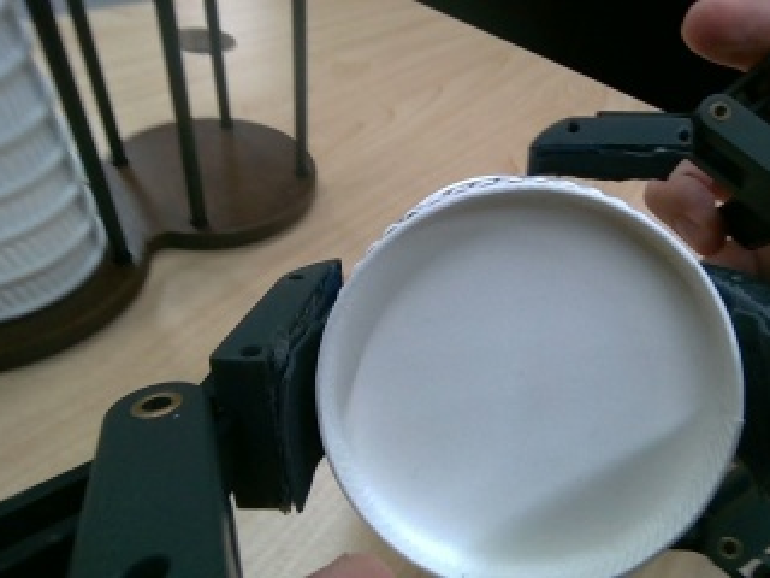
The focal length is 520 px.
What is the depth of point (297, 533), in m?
0.173
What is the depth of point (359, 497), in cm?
8.1
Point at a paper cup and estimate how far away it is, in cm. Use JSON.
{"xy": [532, 376], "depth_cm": 8.2}
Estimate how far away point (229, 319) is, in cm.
22.9
